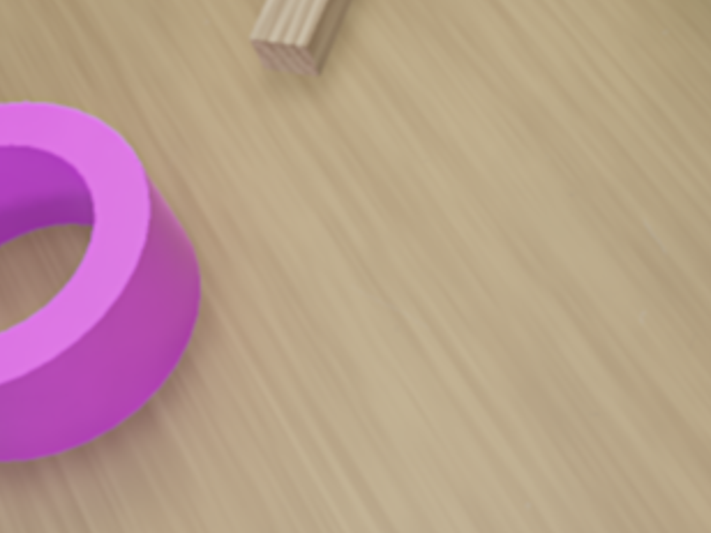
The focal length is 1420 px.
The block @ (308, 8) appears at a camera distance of 0.546 m.
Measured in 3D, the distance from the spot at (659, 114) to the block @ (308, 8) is 0.139 m.
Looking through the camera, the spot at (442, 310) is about 0.482 m away.
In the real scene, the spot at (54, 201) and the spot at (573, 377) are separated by 0.198 m, point to point.
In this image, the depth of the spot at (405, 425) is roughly 0.462 m.
